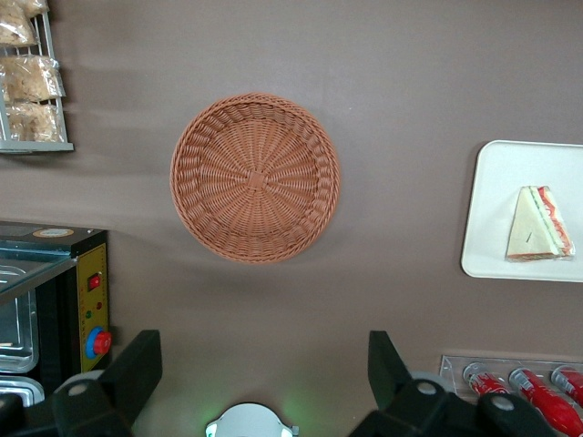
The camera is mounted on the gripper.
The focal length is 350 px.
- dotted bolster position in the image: dotted bolster not visible
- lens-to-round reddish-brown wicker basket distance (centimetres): 64.7
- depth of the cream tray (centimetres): 67.1
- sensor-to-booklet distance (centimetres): not found
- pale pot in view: no
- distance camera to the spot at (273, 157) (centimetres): 63.8
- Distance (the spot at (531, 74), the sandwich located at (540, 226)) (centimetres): 27.0
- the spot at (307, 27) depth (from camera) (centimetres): 60.7
